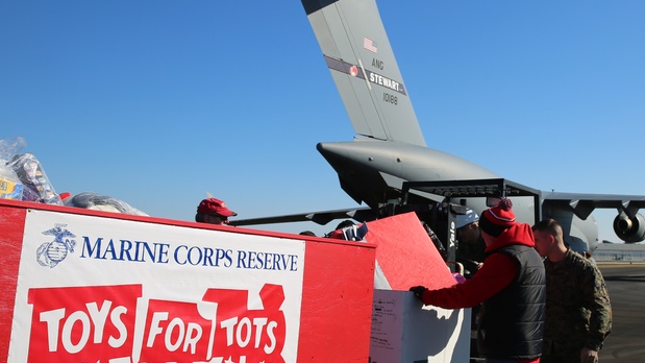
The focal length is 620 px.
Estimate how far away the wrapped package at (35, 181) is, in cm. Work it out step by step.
Endpoints: (17, 153), (47, 204)
True size: about 28.0 cm
Apparent size = sqrt((47 - 17)^2 + (204 - 153)^2) = 59 px
Depth = focal length * true size / apparent size = 620 * 28.0 / 59 = 294.2 cm
